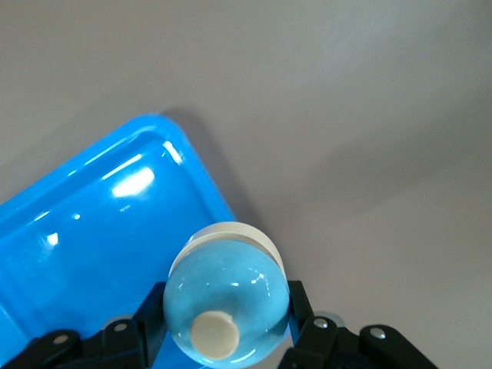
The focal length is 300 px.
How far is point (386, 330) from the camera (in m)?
0.10
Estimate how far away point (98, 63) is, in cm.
29.2
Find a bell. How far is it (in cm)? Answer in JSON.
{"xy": [227, 304], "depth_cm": 12.0}
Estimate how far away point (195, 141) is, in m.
0.30
